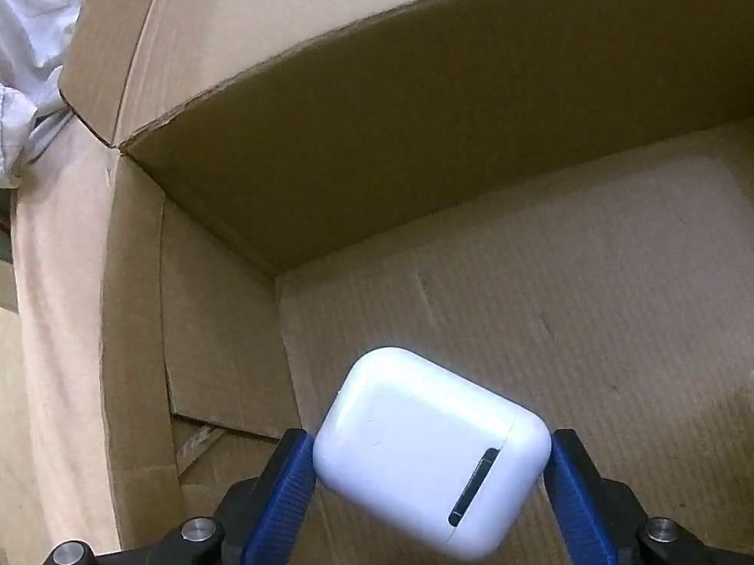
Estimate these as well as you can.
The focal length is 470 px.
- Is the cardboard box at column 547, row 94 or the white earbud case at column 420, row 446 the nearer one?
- the white earbud case
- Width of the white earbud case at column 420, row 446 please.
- 0.050 m
